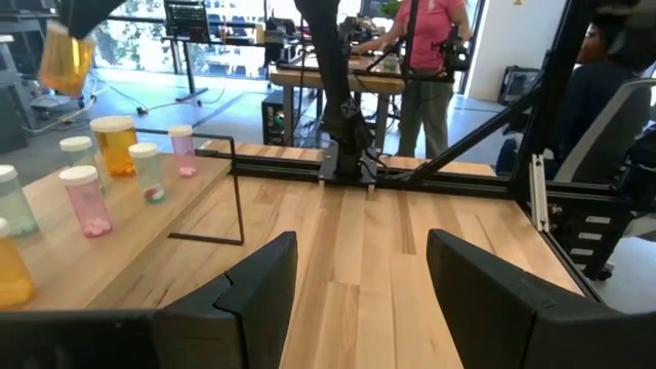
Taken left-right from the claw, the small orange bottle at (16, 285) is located nine inches left.
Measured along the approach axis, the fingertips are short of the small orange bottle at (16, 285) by four inches.
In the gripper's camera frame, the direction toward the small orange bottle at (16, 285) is down.
